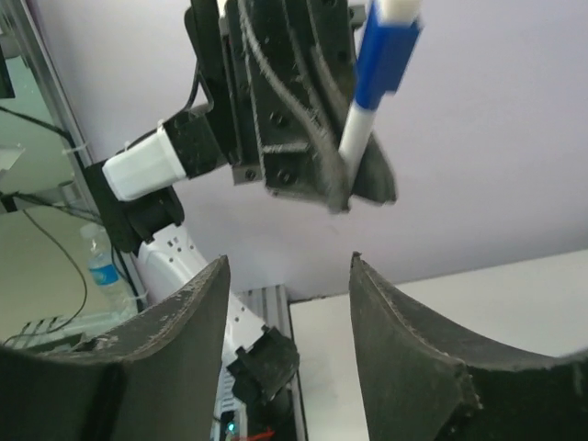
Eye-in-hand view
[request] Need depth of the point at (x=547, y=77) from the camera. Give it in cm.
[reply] 70.5 centimeters.
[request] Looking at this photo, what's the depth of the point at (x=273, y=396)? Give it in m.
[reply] 0.513 meters.
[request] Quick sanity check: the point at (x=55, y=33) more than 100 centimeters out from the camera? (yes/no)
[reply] No.
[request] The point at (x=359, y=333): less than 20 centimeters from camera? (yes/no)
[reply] Yes.
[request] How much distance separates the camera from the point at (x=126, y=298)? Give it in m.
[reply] 0.823 meters.
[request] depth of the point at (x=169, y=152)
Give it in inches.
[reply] 14.6 inches.
